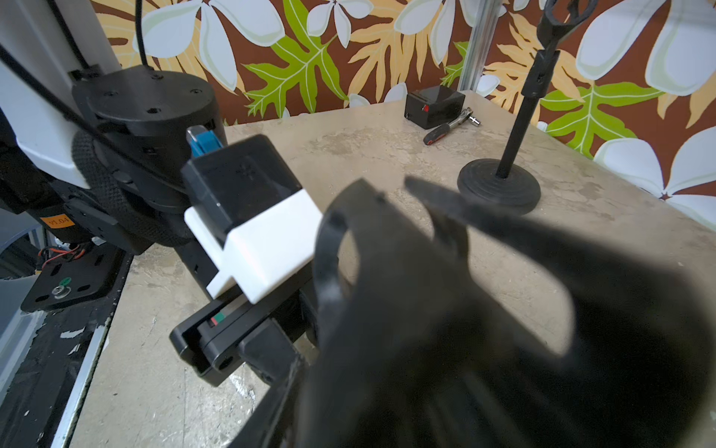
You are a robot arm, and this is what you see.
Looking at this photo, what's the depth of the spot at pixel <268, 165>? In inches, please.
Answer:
3.5
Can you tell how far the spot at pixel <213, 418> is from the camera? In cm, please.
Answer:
19.6
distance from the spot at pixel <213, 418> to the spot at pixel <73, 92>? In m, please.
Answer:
0.219
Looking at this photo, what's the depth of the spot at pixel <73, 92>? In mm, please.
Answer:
133
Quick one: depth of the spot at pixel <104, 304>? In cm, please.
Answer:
25.9
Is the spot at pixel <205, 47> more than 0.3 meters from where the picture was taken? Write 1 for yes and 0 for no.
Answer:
1
